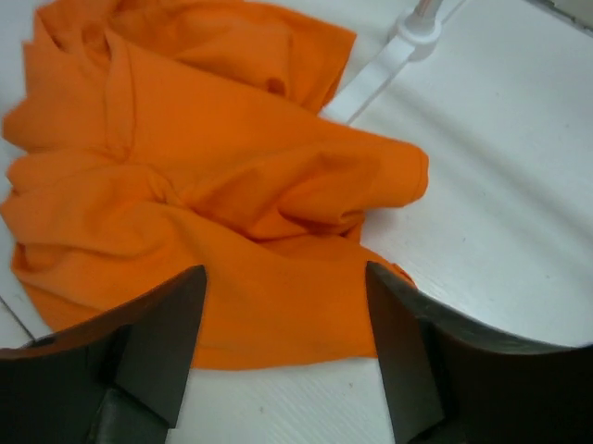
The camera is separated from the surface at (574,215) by 38.3 centimetres.
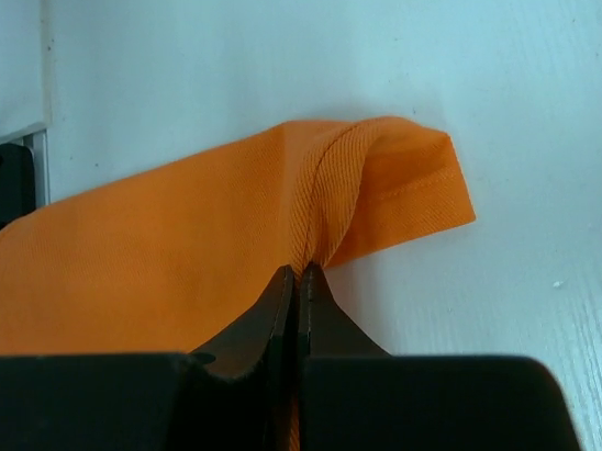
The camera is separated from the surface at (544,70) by 16.5 centimetres.
